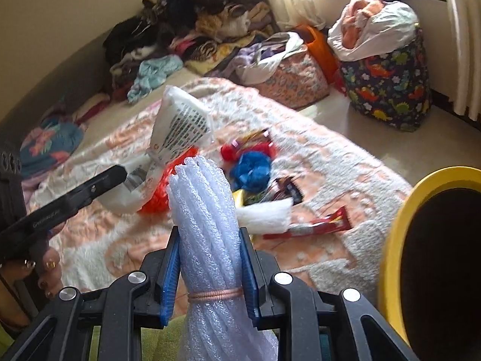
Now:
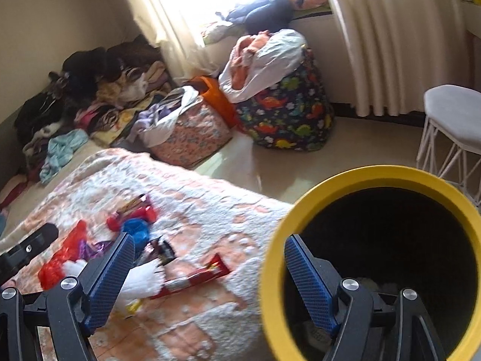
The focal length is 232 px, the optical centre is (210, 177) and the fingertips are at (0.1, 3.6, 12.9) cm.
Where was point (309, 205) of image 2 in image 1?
[430, 187]
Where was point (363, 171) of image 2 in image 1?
[473, 172]
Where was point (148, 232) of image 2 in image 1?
[270, 170]
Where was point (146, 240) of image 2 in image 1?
[268, 177]
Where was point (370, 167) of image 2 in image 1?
[478, 171]
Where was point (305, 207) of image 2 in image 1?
[427, 188]
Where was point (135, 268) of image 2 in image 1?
[261, 204]
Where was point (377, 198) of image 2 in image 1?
[475, 202]
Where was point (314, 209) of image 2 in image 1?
[432, 192]
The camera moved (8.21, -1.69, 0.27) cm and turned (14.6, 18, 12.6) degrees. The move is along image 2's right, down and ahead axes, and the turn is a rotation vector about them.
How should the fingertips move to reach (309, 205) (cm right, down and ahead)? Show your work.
Same point in image 1: (430, 187)
Lens distortion: too large to triangulate
Depth ≈ 23.9 cm
Right of the camera ≈ 11.1 cm
Down from the camera ≈ 3.1 cm
Offset = (right, down, depth) − fingertips = (11.1, 3.1, 23.9) − (0.1, 3.6, 12.9) = (11.0, -0.5, 11.0) cm
Between the fingers? no
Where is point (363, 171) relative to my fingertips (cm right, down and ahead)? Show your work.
Same point in image 1: (473, 172)
Lens distortion: too large to triangulate
Depth ≈ 23.9 cm
Right of the camera ≈ 18.9 cm
Down from the camera ≈ -0.7 cm
Offset = (right, down, depth) − fingertips = (18.9, -0.7, 23.9) − (0.1, 3.6, 12.9) = (18.8, -4.3, 11.0) cm
Between the fingers? no
